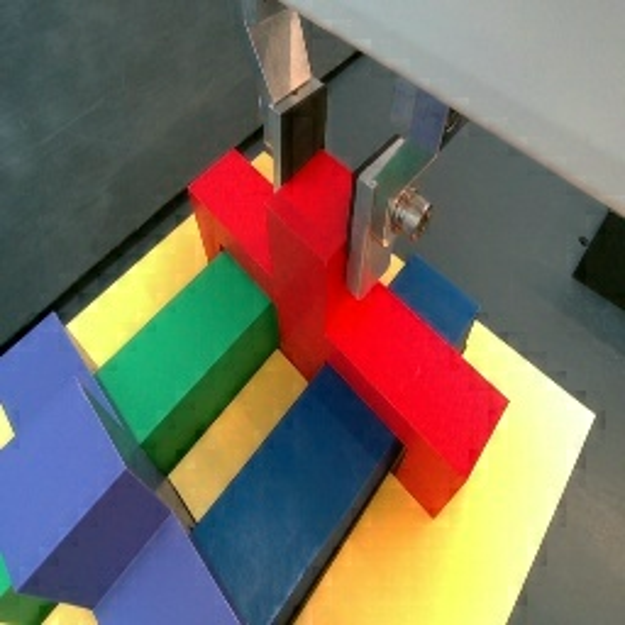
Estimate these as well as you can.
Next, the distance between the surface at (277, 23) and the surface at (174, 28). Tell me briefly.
Estimated: 260 millimetres.
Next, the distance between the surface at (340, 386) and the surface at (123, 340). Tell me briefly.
Estimated: 126 millimetres.
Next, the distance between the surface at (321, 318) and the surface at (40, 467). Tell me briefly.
Estimated: 94 millimetres.
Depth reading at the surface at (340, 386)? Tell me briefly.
158 millimetres or so.
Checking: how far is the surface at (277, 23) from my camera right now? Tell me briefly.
Roughly 117 millimetres.
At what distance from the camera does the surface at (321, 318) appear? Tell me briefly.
Somewhere near 148 millimetres.
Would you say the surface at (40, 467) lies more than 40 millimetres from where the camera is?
Yes.
